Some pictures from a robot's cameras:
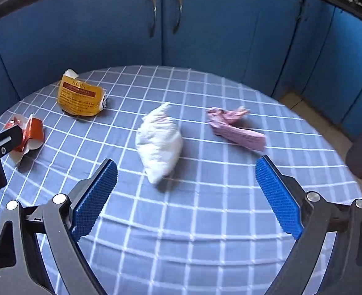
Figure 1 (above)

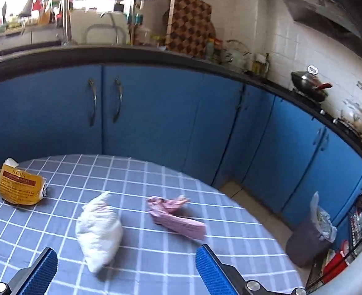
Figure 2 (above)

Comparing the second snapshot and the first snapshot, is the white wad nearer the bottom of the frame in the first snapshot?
no
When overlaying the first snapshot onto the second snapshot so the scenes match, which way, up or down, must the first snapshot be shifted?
down
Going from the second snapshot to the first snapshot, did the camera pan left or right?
left
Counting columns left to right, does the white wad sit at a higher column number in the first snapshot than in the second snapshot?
yes
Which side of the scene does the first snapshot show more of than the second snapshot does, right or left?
left
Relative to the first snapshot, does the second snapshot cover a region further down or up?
up
